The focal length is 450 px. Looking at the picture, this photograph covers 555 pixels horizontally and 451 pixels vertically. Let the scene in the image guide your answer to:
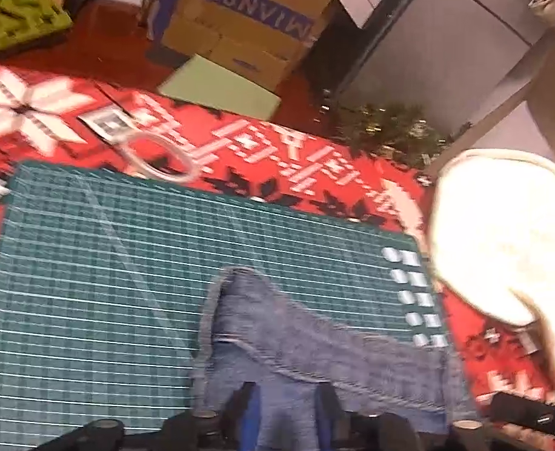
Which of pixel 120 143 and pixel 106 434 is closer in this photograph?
pixel 106 434

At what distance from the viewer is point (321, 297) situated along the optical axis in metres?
0.272

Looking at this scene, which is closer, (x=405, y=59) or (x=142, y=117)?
(x=142, y=117)

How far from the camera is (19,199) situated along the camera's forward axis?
0.713ft

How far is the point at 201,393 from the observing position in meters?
0.191

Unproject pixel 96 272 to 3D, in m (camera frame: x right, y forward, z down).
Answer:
(-0.091, 0.213, 0.021)

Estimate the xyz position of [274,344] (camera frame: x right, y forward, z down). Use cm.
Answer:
(-0.1, 20.9, 5.6)

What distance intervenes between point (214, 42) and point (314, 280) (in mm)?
1258

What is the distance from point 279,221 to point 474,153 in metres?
0.242

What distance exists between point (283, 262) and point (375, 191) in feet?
0.484

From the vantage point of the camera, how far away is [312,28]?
1314 millimetres

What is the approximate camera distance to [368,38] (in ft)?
4.519

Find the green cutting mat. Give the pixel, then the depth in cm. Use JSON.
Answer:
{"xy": [98, 279], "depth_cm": 21.1}

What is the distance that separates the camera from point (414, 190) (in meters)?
0.421

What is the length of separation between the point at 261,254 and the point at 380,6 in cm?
133.5

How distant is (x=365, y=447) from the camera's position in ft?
0.302

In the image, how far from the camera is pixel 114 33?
4.293ft

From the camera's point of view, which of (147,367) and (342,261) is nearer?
(147,367)
